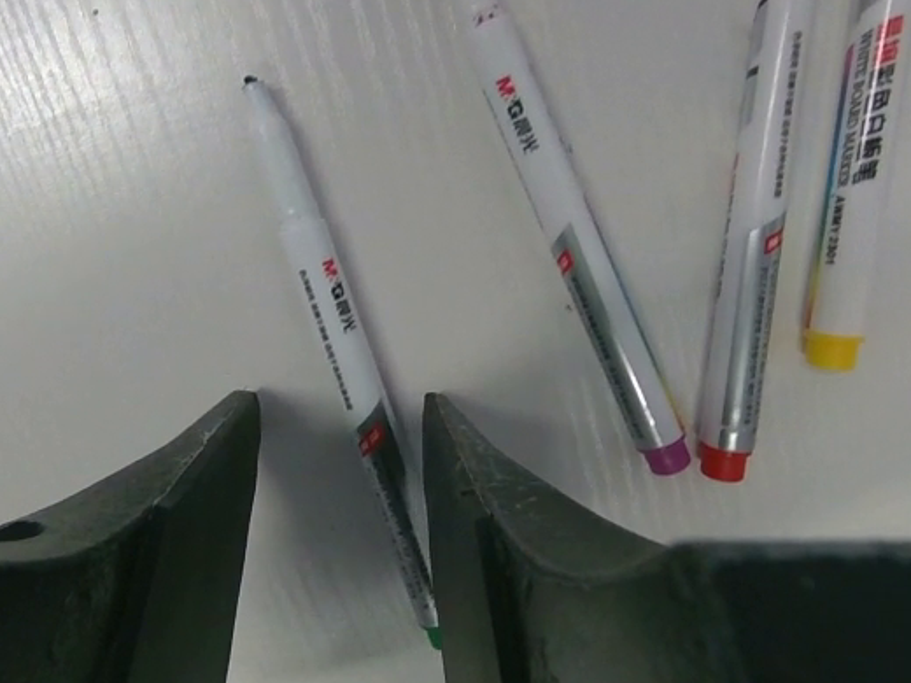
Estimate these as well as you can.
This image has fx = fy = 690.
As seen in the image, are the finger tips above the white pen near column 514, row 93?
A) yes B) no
B)
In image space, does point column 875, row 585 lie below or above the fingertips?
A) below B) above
A)
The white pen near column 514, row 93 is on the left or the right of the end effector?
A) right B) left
A)
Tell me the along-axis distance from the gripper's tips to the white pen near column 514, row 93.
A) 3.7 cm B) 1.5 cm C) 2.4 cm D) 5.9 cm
A)
